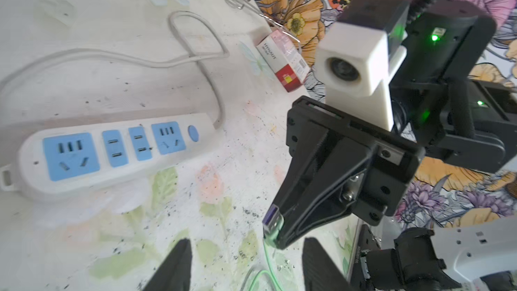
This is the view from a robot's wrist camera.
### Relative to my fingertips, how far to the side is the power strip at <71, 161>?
14.6 cm to the left or so.

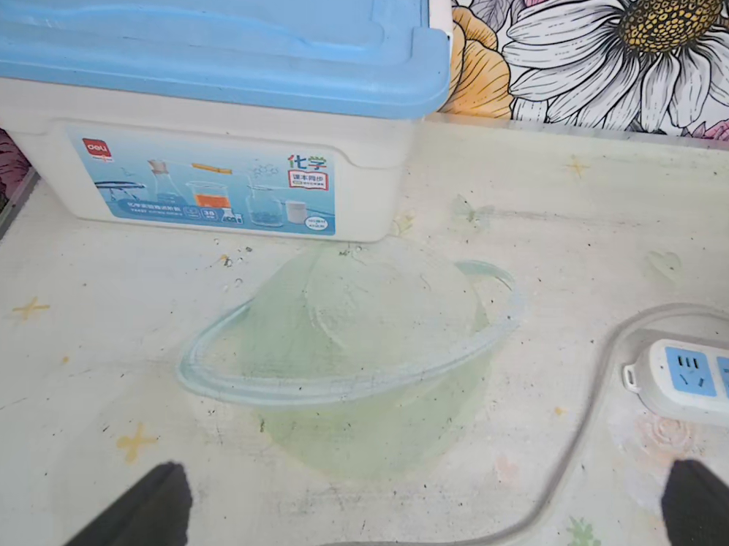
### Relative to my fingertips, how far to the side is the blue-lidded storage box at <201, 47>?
14.1 cm to the left or so.

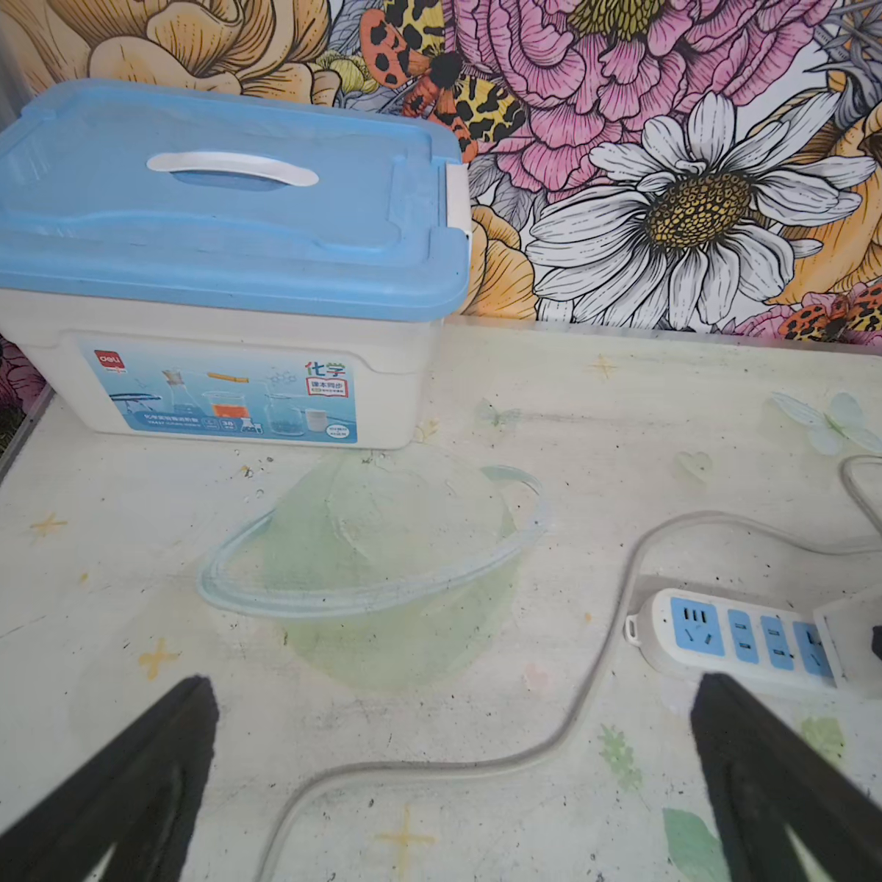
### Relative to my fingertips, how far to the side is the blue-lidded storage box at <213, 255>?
14.6 cm to the left or so.

